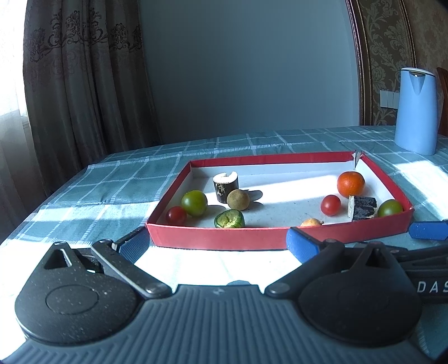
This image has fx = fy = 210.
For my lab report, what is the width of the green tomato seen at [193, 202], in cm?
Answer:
3.4 centimetres
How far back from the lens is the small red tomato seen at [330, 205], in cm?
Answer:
22.9 centimetres
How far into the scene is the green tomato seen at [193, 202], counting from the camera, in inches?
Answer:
10.3 inches
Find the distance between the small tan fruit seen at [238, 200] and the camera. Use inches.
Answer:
10.3 inches
